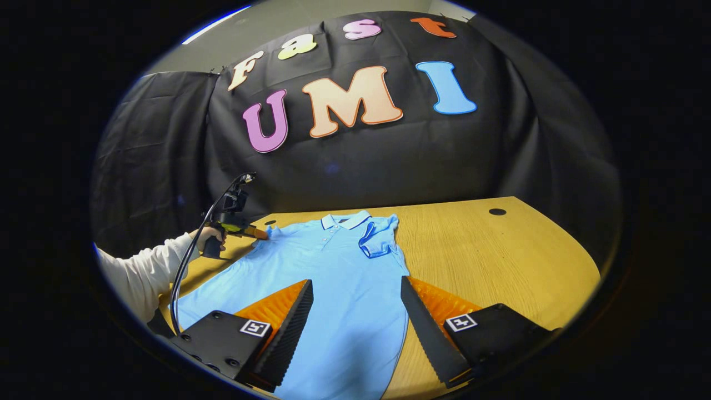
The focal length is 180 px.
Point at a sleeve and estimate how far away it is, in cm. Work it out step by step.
Location: (376, 243)
Edges: (359, 240), (394, 234)
Size in pixels = sqrt((394 - 359)^2 + (240 - 234)^2) = 36 px
True size: about 8.0 cm
Distance = focal length * true size / size in pixels = 180 * 8.0 / 36 = 40.0 cm
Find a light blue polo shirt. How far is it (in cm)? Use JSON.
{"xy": [329, 250], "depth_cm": 39.0}
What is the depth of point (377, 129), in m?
0.570
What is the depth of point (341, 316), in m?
0.198
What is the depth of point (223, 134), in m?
0.701
